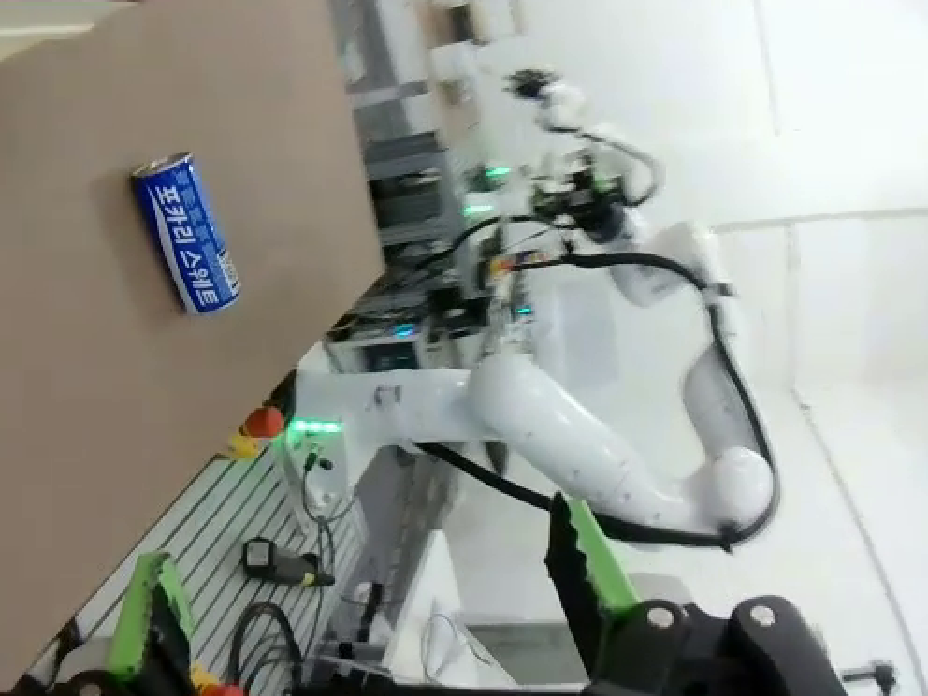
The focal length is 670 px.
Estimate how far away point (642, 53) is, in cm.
327.0
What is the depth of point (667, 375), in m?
3.857
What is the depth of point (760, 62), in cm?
300.9
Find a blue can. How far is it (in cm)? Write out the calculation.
Pixel: (184, 231)
Opposite edges: (158, 246), (216, 224)
Span in pixels = √((216 - 158)² + (246 - 224)²) = 62 px
Physical span ≈ 5.1 cm
Depth = focal length · physical span / span in pixels = 670 · 5.1 / 62 = 55.1 cm
